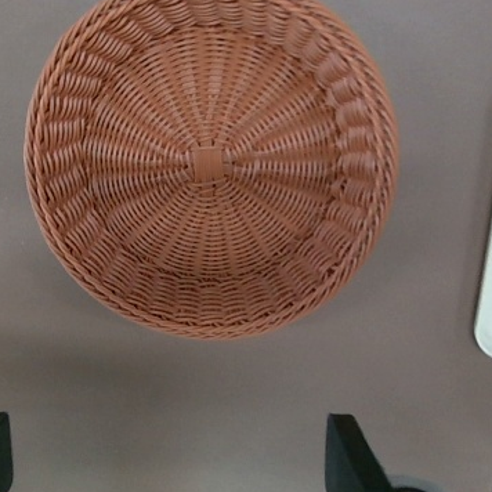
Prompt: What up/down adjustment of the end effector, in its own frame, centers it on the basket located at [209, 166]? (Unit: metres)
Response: 0.073 up

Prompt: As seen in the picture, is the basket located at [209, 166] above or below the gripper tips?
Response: above

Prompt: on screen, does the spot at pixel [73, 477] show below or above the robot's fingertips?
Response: below

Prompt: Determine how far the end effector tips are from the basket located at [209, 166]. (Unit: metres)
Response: 0.324

